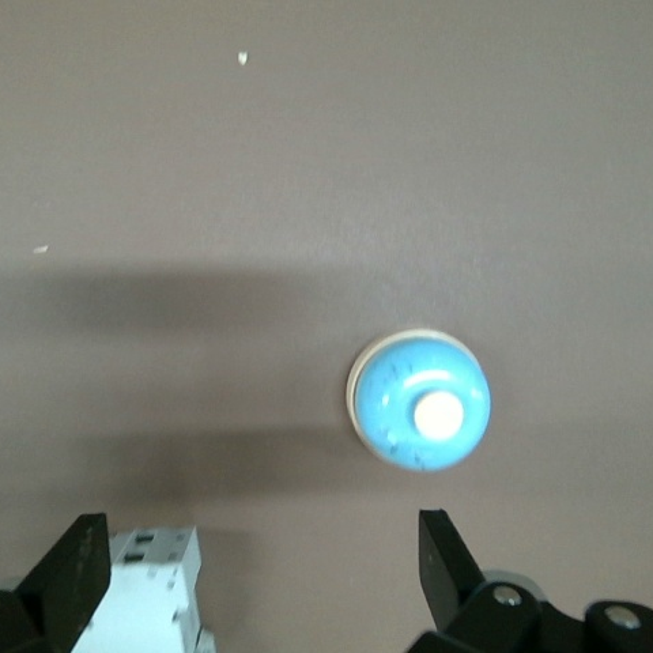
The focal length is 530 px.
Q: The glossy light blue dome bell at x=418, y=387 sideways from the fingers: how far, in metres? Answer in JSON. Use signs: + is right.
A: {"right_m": 0.061}
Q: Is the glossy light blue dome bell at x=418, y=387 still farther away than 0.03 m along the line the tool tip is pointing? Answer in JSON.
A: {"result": true}
